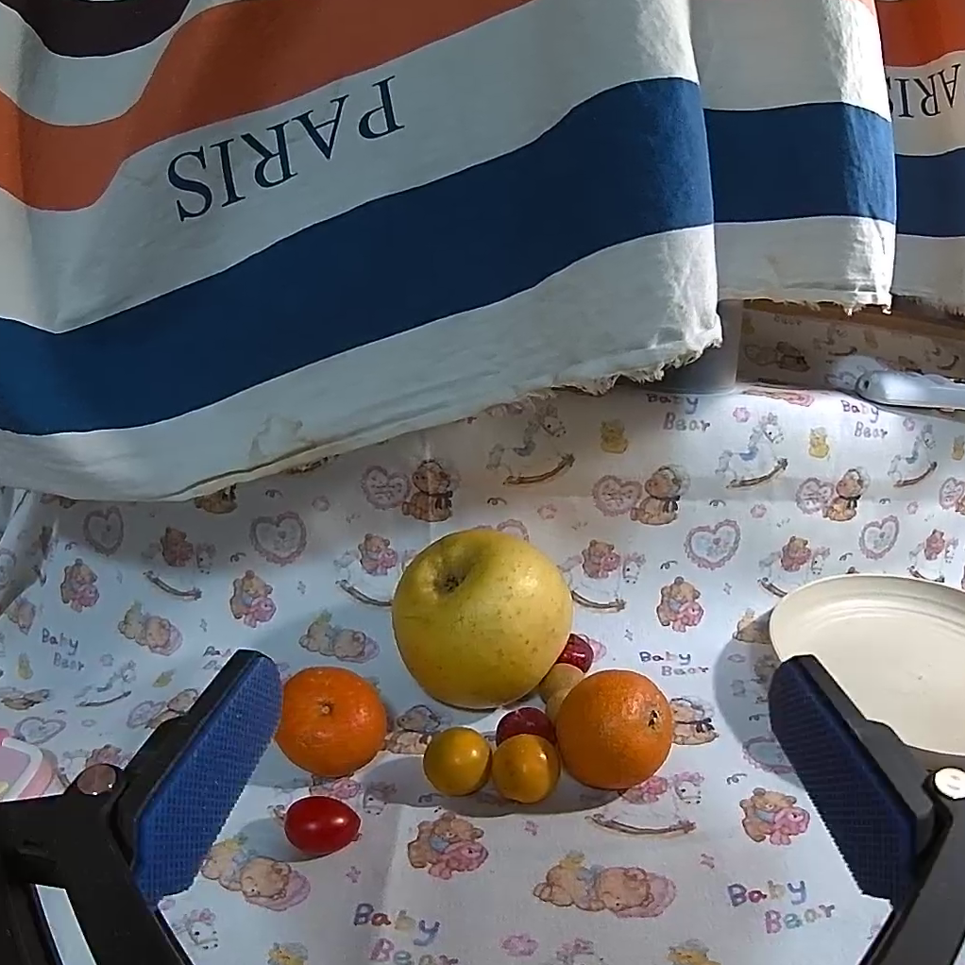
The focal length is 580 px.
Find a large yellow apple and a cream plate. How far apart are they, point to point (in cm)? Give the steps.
Large yellow apple: at (479, 605), depth ≈ 24.1 cm
Cream plate: at (930, 660), depth ≈ 27.5 cm
Gap in the image plane ≈ 27.0 cm
Depth gap = 27.5 − 24.1 = 3.4 cm
Total distance = √(gap in the image plane² + depth gap²) = √(27.0² + 3.4²) = 27.2 cm
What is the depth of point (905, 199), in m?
0.322
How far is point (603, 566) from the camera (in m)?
0.343
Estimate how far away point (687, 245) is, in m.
0.198
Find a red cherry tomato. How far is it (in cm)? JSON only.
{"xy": [316, 822], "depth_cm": 17.7}
